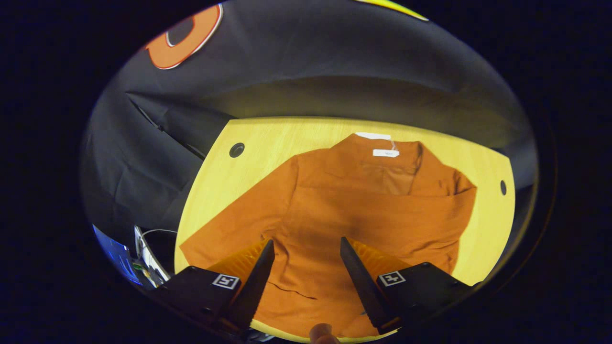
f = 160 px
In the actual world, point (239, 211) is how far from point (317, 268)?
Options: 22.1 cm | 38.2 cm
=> 22.1 cm
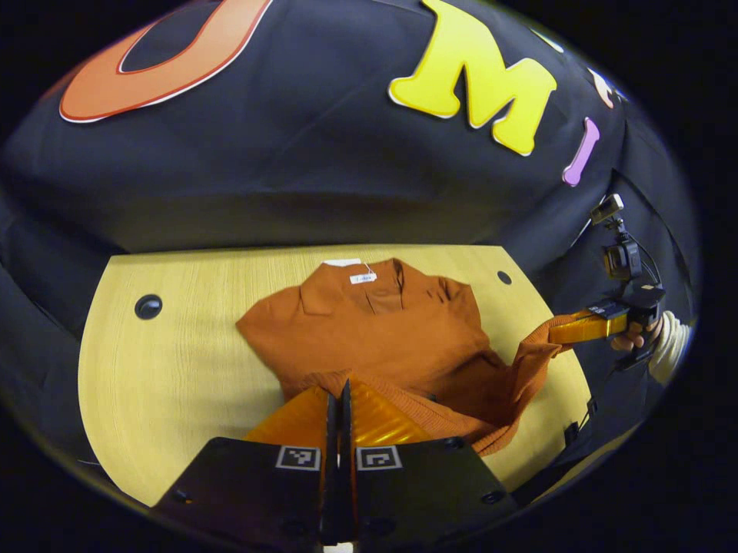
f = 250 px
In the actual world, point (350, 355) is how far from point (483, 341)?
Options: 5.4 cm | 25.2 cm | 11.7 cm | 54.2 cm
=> 25.2 cm
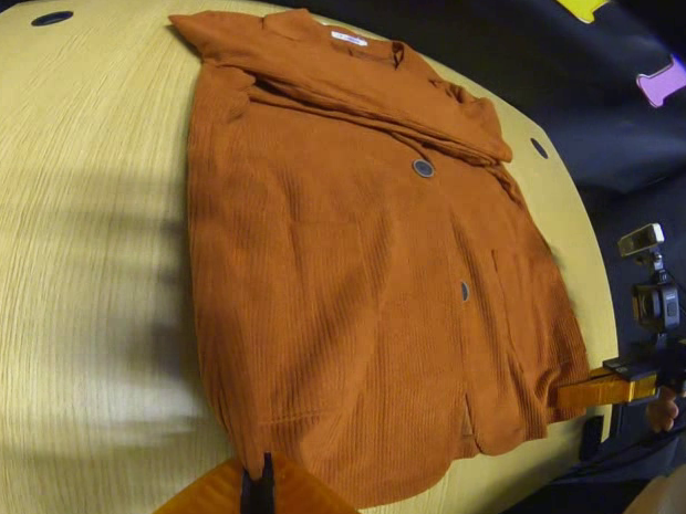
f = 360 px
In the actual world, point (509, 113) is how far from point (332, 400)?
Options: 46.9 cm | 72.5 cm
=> 72.5 cm
